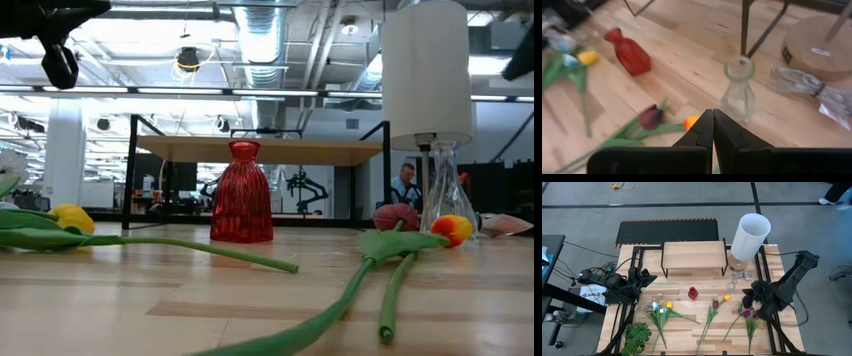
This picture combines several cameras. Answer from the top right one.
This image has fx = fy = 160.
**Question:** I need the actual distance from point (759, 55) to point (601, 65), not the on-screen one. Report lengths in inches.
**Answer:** 16.4 in

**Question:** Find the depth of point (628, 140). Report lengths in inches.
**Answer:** 11.9 in

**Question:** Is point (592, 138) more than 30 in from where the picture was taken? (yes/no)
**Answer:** no

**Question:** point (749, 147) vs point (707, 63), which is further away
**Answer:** point (707, 63)

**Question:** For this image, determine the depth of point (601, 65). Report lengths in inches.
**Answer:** 17.1 in

